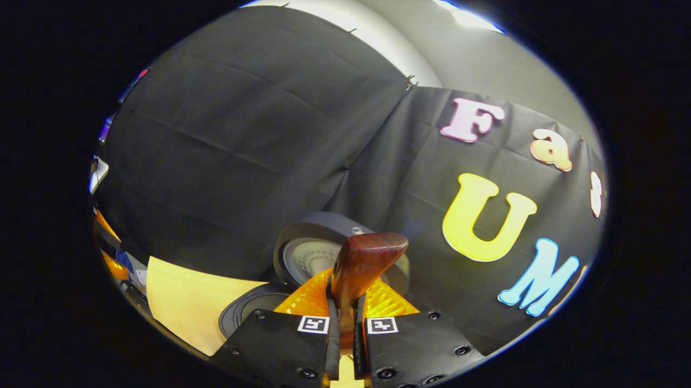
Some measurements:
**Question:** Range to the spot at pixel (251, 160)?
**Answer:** 73.9 centimeters

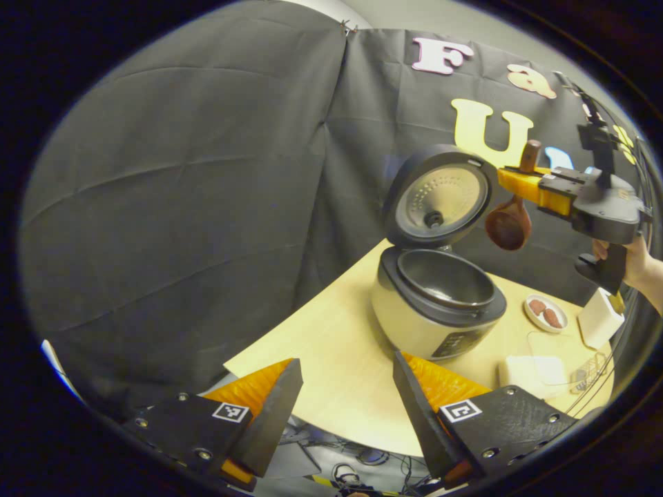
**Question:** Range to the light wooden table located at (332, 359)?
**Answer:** 36.5 centimeters

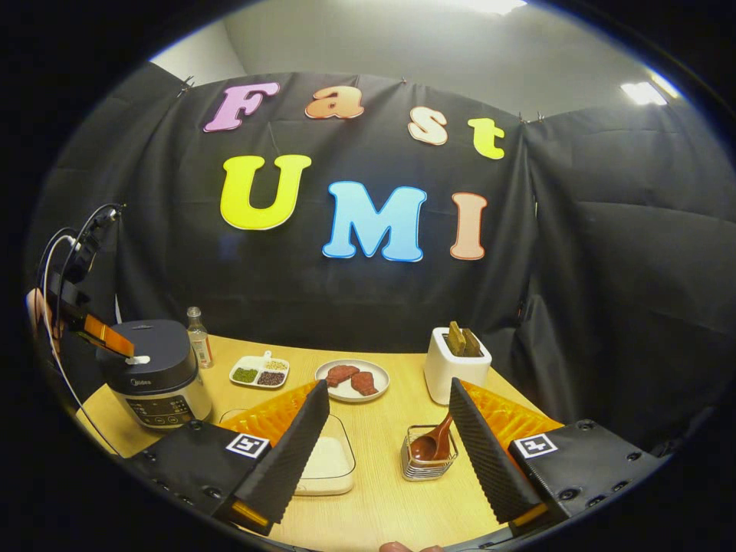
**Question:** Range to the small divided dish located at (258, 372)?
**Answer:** 57.6 centimeters

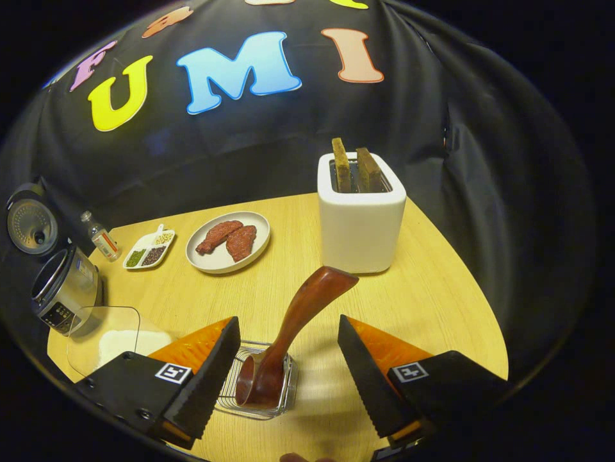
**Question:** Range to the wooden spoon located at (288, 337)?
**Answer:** 13.1 centimeters

